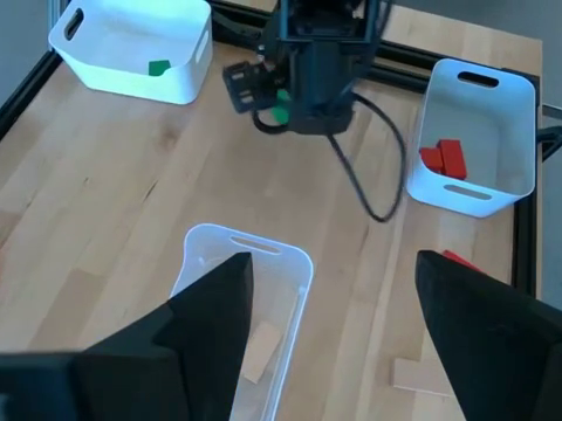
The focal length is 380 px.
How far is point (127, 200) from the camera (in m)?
0.498
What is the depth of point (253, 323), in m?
0.440
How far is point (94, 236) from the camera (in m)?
0.474
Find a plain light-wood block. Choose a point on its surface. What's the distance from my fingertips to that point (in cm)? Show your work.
Where the fingertips would meet: at (336, 273), depth ≈ 10.9 cm
Plain light-wood block: at (265, 339), depth ≈ 41.9 cm
Ahead = object depth - fingertip depth = 41.9 - 10.9 = 31.0 cm
Right of the fingertips ≈ -4.8 cm
Down from the fingertips ≈ 12.6 cm
Total distance = √(ahead² + right² + down²) = √(31.0² + (-4.8)² + 12.6²) = 33.8 cm
